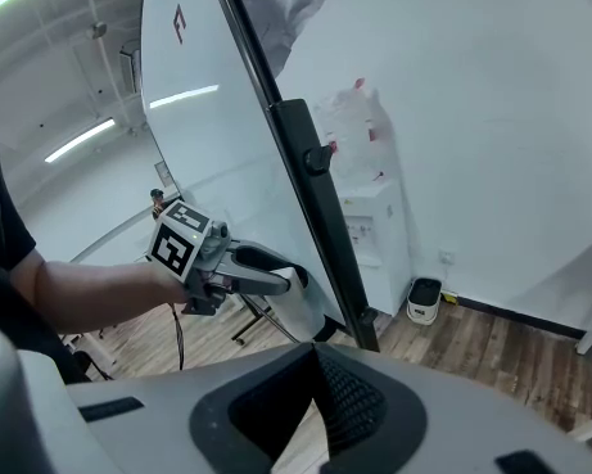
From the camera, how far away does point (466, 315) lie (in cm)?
87.5

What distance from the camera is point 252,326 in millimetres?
1612

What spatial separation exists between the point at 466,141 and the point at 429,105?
0.739 feet

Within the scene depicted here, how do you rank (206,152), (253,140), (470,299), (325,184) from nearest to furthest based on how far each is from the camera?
1. (325,184)
2. (253,140)
3. (206,152)
4. (470,299)

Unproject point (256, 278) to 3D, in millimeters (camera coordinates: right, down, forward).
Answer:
(-53, 54, 249)

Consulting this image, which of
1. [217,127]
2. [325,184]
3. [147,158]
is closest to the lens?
[325,184]

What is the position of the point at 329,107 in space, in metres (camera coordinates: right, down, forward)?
(0.169, -0.702, 0.936)

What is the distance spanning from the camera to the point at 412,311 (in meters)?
1.001

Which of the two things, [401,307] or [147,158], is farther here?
[147,158]

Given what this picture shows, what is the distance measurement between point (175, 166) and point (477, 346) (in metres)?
1.765

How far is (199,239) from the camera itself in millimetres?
223

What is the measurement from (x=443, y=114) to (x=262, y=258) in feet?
3.090

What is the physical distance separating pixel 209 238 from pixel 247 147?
0.439 ft

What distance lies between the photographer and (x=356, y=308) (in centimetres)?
23.5

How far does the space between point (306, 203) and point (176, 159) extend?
0.753 m

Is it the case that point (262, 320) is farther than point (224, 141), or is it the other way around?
point (262, 320)

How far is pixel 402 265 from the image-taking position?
1.097 meters

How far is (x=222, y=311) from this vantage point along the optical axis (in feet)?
6.507

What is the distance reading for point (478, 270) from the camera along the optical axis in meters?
0.797

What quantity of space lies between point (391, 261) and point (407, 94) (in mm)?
860

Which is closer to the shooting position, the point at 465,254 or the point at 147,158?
the point at 465,254

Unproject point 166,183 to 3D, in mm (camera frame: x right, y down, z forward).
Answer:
(-2945, -1250, 3956)

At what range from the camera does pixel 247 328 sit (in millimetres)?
1541
